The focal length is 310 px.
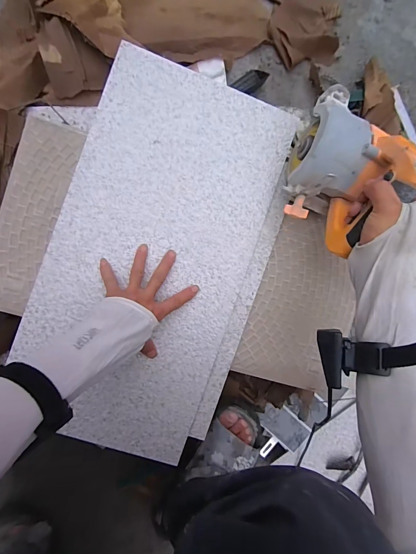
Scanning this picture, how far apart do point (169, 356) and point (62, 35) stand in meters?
0.571

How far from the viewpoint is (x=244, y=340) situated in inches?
20.91

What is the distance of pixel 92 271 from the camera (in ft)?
1.575

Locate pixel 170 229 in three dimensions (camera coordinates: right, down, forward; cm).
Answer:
(-6.1, -7.6, 49.6)

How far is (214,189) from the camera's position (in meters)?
0.505

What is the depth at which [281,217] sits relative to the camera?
1.746ft

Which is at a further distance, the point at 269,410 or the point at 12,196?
the point at 269,410

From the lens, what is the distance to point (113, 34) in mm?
559

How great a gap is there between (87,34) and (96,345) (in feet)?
1.758

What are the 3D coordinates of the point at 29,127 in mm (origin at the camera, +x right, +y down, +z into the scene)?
(-279, -234, 483)

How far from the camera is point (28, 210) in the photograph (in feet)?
1.570

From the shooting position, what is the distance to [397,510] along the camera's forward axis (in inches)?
11.00

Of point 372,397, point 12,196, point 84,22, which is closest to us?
point 372,397

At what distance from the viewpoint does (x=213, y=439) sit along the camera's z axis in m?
0.570

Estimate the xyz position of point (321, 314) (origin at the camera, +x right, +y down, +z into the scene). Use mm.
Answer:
(206, 69, 555)

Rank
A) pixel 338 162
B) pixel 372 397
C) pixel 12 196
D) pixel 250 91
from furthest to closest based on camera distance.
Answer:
pixel 250 91 > pixel 12 196 > pixel 338 162 > pixel 372 397

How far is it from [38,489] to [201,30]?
0.936 m

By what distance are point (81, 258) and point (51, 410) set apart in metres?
0.258

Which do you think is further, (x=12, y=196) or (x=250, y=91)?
(x=250, y=91)

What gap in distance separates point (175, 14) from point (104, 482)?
0.927m

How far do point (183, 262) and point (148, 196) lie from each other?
0.119 metres

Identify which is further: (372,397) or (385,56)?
(385,56)

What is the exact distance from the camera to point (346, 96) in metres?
0.469
